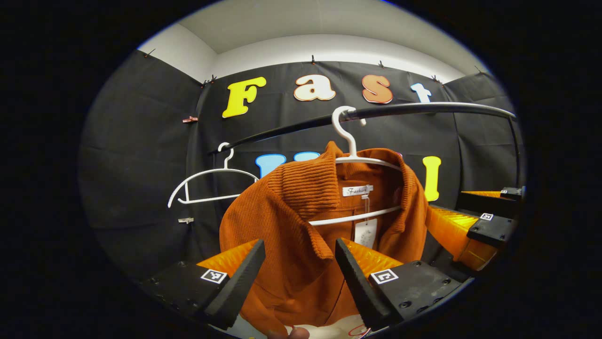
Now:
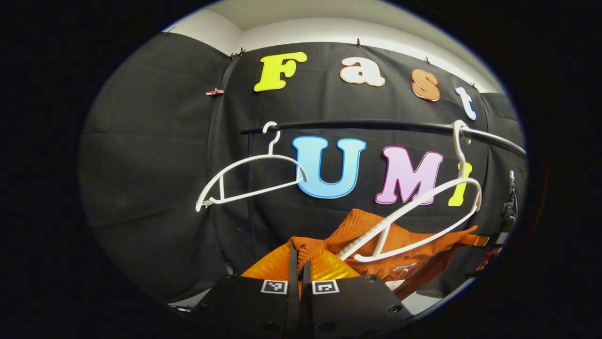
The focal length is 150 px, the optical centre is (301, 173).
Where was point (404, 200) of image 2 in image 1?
hidden
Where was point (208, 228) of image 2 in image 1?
[191, 244]
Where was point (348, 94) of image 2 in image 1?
[301, 112]
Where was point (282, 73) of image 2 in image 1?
[245, 99]
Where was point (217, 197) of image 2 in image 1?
[197, 214]
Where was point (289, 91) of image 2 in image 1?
[251, 115]
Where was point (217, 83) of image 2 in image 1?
[192, 111]
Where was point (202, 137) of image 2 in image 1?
[181, 160]
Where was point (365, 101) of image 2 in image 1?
[316, 116]
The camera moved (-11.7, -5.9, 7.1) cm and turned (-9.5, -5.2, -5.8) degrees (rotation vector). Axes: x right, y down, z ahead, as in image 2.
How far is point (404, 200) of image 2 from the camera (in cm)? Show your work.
Same point in image 1: hidden, so can't triangulate
Depth ≈ 59.9 cm
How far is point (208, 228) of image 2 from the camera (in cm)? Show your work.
Same point in image 1: (191, 244)
Lens distortion: too large to triangulate
Depth ≈ 75.0 cm
